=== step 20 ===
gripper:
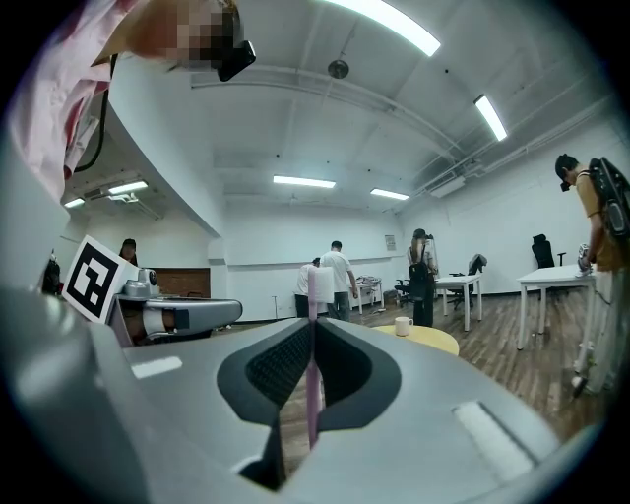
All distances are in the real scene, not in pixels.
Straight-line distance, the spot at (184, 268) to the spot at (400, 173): 5.82 meters.
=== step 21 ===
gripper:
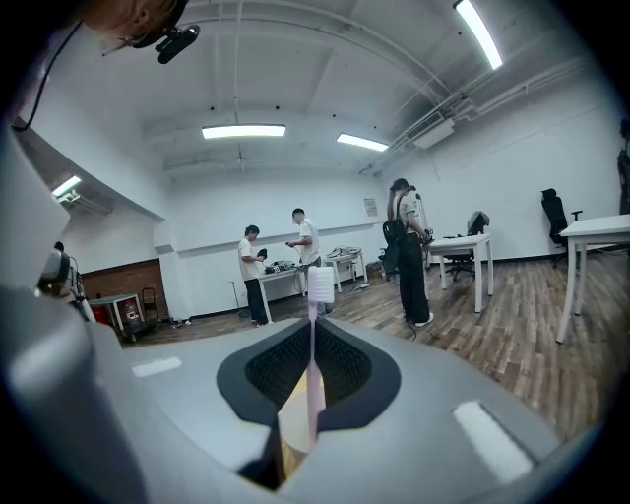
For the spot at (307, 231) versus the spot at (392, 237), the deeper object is the spot at (307, 231).
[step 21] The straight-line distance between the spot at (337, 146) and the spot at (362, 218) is 1.91 meters.
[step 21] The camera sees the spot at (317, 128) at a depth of 2.44 meters.
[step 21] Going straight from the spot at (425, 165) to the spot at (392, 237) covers 2.94 meters.
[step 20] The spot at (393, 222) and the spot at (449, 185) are 2.26 meters apart.
